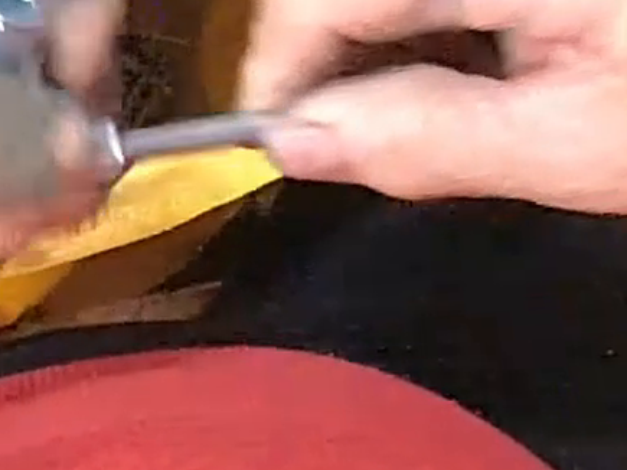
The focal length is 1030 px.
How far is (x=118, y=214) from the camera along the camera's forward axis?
1.185 ft

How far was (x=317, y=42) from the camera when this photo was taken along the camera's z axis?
20.2cm

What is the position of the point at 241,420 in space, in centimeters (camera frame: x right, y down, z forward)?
(-2.2, 5.2, 30.0)

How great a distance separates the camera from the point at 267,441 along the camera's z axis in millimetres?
292

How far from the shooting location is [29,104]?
0.18 m

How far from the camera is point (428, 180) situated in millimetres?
205

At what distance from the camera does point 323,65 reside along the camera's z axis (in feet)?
0.68

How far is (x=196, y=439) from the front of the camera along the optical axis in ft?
0.94

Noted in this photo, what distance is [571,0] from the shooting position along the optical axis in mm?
190

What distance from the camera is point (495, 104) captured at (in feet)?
0.66
